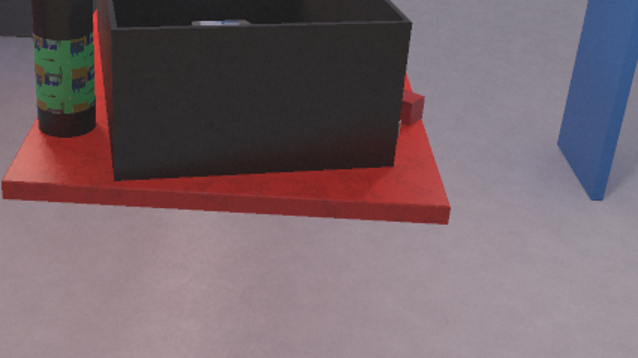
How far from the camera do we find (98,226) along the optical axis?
2.38 metres

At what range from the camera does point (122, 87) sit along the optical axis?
3.797ft

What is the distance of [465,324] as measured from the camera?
217.6 cm

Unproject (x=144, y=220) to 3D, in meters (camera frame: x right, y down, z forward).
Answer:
(-0.470, 0.114, 2.430)

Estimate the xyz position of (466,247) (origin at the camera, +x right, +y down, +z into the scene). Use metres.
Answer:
(0.385, 0.178, 2.459)

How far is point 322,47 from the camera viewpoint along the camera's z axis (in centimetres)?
120.3

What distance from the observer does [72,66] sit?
126.8 cm

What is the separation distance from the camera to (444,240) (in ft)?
8.14

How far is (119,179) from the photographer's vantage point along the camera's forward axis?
1.22 metres

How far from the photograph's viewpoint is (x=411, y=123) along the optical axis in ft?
4.76

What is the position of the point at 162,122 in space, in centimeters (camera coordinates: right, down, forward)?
(-20.8, -7.6, 119.7)

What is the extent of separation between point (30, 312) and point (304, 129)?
109.0cm

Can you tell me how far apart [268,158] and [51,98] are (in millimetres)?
331

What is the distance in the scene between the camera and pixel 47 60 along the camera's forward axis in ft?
4.13
